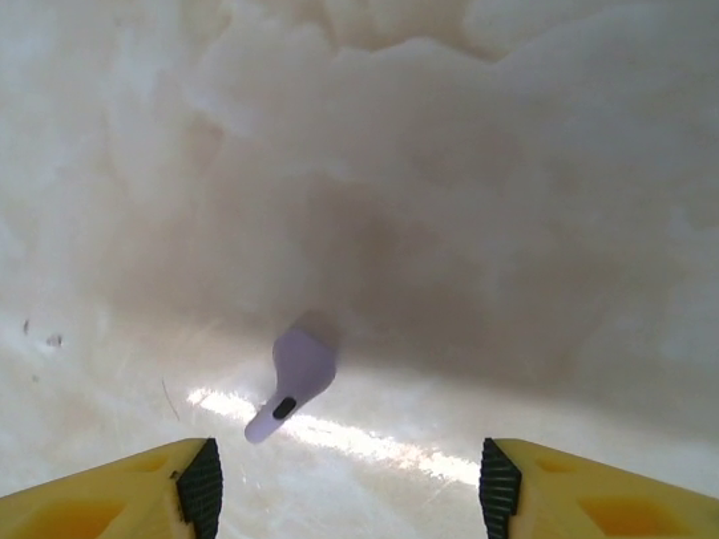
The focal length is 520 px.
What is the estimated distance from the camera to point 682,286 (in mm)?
112

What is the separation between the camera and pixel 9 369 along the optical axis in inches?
5.81

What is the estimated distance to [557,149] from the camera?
112mm

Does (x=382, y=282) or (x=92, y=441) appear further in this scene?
(x=92, y=441)

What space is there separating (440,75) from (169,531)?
0.327ft

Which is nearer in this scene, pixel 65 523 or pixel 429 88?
pixel 65 523

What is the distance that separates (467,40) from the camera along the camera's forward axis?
112 mm

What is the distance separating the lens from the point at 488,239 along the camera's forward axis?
0.385 feet

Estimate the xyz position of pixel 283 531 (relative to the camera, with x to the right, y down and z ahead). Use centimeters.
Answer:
(-2.0, 7.0, 13.9)

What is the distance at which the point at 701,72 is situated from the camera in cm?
10.5

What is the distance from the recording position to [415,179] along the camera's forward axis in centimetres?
11.8

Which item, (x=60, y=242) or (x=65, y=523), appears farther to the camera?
(x=60, y=242)

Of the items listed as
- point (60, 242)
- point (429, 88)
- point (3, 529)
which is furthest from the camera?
point (60, 242)

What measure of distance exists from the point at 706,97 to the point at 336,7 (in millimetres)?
79

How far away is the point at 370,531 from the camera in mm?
134

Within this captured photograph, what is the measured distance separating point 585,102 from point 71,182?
12.6 cm

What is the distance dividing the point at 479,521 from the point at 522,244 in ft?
0.225

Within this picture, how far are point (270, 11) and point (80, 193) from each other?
0.222 ft

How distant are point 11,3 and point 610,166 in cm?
15.0

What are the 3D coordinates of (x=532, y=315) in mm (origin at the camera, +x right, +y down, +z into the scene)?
(39, 10, 118)

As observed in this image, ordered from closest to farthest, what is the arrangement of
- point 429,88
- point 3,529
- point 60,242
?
point 3,529 < point 429,88 < point 60,242

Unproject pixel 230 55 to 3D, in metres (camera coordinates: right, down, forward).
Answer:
(-0.030, -0.051, 0.122)

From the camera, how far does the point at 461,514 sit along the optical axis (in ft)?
0.422
